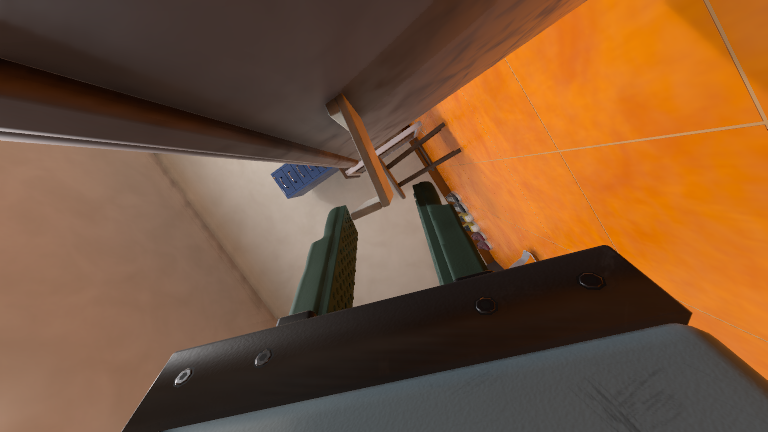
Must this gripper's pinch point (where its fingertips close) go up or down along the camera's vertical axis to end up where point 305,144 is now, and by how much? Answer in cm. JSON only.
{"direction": "up", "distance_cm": 3.8}

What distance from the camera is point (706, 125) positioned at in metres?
0.336

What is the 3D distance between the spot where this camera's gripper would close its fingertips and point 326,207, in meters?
3.071

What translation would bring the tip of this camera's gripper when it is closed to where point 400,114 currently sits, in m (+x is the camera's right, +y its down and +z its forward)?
(0.015, -0.089, 0.100)

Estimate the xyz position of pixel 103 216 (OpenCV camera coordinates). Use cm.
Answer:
(-233.6, 0.4, 230.2)

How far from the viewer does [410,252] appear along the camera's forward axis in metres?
3.169

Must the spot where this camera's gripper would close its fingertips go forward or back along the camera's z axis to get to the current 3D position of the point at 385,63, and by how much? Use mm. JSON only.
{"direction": "back", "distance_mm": 28}

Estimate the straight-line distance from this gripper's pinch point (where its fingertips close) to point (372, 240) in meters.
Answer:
3.040

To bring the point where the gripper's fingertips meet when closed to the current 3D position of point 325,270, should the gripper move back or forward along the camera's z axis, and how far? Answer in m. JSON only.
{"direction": "back", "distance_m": 0.048}

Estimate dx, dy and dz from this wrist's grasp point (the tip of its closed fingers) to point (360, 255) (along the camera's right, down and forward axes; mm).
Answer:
(-273, 462, 3060)

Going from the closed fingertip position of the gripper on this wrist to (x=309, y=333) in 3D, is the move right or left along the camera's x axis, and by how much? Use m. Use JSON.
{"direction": "left", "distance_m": 0.017}

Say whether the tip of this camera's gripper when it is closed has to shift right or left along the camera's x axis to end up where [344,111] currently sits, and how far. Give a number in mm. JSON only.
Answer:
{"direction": "left", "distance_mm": 18}

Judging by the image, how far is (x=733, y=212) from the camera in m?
0.368

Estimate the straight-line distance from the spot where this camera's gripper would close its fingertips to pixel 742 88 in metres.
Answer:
0.412

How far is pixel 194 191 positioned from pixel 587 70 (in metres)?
3.763

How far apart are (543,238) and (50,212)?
3.183 meters

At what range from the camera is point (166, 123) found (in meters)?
0.067

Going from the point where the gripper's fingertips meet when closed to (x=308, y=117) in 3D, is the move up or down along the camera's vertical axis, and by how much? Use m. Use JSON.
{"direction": "up", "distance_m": 0.042}

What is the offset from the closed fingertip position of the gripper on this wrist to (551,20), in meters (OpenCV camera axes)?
(0.173, -0.199, 0.133)

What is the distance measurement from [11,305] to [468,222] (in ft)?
10.765
